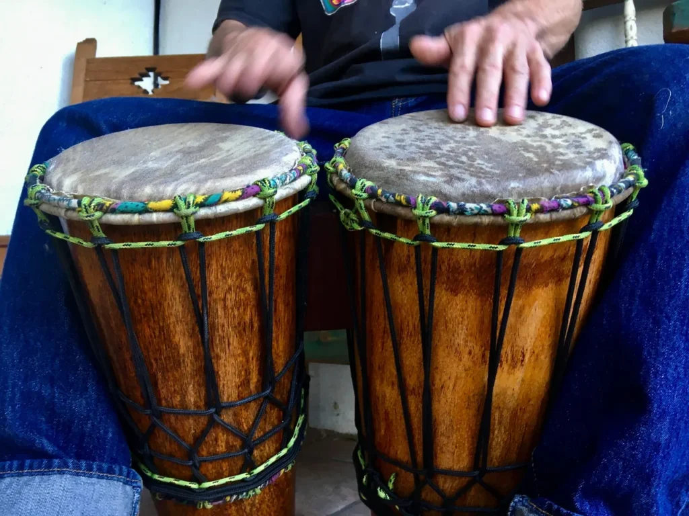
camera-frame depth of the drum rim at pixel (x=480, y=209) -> Around 587 mm.
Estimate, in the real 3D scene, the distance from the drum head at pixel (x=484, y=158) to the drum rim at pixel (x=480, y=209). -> Around 65 mm.
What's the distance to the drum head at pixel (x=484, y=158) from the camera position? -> Around 633 mm.
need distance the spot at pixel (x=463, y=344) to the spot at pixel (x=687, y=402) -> Around 185 mm.
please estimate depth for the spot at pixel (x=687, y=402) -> Around 644 mm.
